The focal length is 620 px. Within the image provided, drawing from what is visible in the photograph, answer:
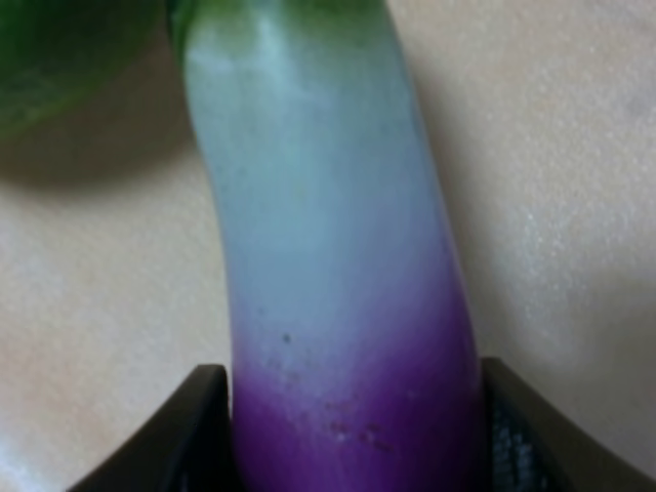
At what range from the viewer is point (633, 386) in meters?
0.152

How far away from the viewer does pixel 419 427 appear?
91 millimetres

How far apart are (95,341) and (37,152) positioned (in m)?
0.044

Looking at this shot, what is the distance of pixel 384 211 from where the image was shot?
0.302ft

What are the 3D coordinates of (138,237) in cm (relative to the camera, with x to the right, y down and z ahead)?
(-4.3, -0.2, 14.1)

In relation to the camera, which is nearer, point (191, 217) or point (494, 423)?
point (494, 423)

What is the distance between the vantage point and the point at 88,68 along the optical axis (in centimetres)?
10.7

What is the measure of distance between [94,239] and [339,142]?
75 millimetres

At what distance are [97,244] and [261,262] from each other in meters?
0.063

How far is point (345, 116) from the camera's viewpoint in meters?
0.091

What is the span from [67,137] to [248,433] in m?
0.079

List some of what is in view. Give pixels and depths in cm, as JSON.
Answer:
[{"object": "eggplant", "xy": [328, 265], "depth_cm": 9.0}]

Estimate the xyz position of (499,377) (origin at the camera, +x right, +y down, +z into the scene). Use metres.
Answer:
(0.028, 0.022, 0.104)

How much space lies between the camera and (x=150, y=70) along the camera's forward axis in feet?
0.440

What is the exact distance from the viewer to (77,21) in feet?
0.322

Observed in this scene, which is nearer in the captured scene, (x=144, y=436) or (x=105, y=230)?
(x=144, y=436)

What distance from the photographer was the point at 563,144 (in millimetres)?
141

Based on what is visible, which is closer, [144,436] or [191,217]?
[144,436]
